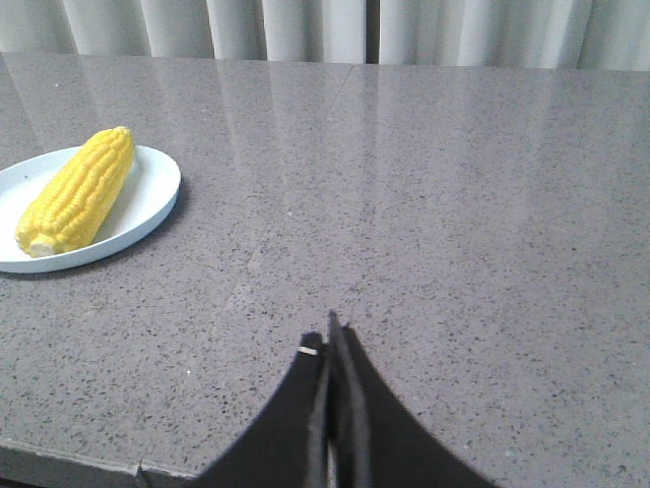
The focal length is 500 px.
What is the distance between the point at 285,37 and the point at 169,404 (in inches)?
24.45

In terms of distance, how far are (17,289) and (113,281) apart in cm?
6.8

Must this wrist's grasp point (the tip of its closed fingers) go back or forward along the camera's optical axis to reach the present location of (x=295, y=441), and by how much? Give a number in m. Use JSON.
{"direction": "back", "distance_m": 0.045}

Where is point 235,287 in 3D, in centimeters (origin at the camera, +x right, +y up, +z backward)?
(-6.2, -3.9, -35.6)

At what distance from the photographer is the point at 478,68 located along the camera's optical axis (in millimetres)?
700

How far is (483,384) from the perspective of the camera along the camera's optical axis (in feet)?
0.927

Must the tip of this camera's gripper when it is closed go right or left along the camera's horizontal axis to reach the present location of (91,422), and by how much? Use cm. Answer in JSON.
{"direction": "left", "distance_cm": 12.8}

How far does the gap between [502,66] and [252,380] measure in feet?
2.042

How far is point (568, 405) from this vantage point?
0.270m

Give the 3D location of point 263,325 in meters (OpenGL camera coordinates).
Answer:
(-0.038, -0.061, -0.325)

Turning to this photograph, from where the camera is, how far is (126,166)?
455mm

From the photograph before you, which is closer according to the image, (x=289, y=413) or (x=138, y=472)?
(x=289, y=413)

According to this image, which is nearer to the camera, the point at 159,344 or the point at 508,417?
the point at 508,417

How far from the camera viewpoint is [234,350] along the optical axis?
310 millimetres

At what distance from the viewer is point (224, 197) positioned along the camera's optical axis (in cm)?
45.4

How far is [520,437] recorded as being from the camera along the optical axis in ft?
0.841

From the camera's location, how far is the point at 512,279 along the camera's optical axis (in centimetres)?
35.1

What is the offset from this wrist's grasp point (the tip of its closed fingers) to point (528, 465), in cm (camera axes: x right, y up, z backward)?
(9.7, -8.1, -12.8)

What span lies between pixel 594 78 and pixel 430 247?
0.433m

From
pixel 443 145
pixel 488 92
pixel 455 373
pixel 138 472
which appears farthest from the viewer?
pixel 488 92

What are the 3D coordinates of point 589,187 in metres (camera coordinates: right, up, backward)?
(0.235, 0.039, -0.444)

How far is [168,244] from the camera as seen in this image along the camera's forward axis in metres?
0.401

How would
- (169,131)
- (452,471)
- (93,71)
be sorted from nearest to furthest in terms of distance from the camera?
(452,471)
(169,131)
(93,71)

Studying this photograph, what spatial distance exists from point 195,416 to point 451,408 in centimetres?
13.9

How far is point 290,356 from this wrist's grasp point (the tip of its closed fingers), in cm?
19.4

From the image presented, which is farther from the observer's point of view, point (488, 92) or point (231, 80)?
point (231, 80)

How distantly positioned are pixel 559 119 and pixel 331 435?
1.832ft
